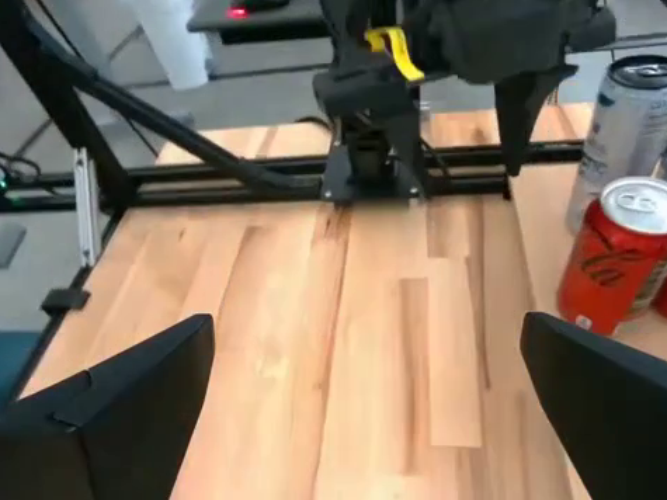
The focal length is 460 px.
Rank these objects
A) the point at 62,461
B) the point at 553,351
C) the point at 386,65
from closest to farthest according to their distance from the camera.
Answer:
1. the point at 62,461
2. the point at 553,351
3. the point at 386,65

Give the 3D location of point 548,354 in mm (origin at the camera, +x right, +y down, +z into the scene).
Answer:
(45, 22, 95)

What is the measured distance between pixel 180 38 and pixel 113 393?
2.790 m

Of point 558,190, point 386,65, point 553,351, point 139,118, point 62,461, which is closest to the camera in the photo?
point 62,461

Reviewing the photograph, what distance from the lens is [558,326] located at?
0.310 ft

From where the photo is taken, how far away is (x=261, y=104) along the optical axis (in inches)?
94.02

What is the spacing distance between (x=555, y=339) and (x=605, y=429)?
0.75 inches

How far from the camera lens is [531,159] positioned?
1.903ft

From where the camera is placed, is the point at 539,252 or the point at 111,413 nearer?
the point at 111,413

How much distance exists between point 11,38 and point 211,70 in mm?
2407

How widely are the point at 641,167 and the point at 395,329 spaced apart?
25.7 centimetres

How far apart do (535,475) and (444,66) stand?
311 millimetres

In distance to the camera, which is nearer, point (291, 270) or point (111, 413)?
point (111, 413)

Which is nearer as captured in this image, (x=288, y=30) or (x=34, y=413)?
(x=34, y=413)

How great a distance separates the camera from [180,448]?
88mm

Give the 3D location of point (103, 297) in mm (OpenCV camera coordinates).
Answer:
(-285, 58, 557)

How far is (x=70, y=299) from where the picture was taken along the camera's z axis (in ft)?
1.804

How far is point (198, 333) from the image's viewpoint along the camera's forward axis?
0.309ft

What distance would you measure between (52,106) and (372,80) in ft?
1.486

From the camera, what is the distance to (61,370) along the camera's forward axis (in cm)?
49.4

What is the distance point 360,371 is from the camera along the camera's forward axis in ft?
1.433

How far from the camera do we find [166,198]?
646mm

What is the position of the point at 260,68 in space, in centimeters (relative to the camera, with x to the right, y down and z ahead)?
(-43.1, -107.3, 266.9)
